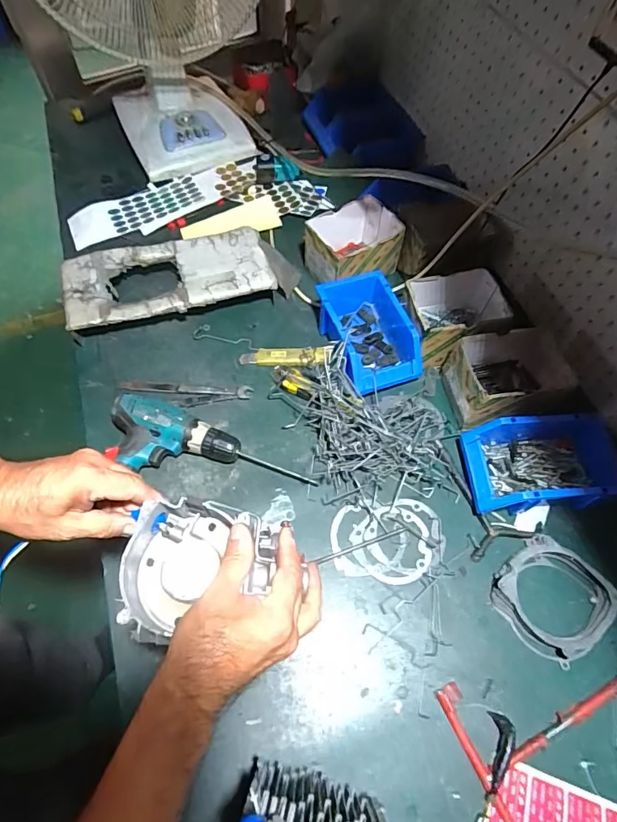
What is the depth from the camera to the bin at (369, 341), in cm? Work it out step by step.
Opposite edges: (335, 280), (399, 385)
Actual span across the view ≈ 19.4 cm
Apparent span = √((399 − 335)² + (385 − 280)²) = 123 px
Focal length ≈ 450 px
Distance from the camera = focal length × actual span ÷ apparent span = 450 × 19.4 ÷ 123 = 71.0 cm
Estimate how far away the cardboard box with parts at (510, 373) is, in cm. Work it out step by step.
Opposite edges: (447, 394), (567, 362)
Actual span across the view ≈ 18.0 cm
Apparent span = √((567 − 447)² + (394 − 362)²) = 124 px
Distance from the camera = focal length × actual span ÷ apparent span = 450 × 18.0 ÷ 124 = 65.3 cm
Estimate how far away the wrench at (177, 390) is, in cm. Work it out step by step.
Opposite edges: (119, 386), (252, 393)
Actual span across the view ≈ 21.0 cm
Apparent span = √((252 − 119)² + (393 − 386)²) = 133 px
Distance from the camera = focal length × actual span ÷ apparent span = 450 × 21.0 ÷ 133 = 71.1 cm
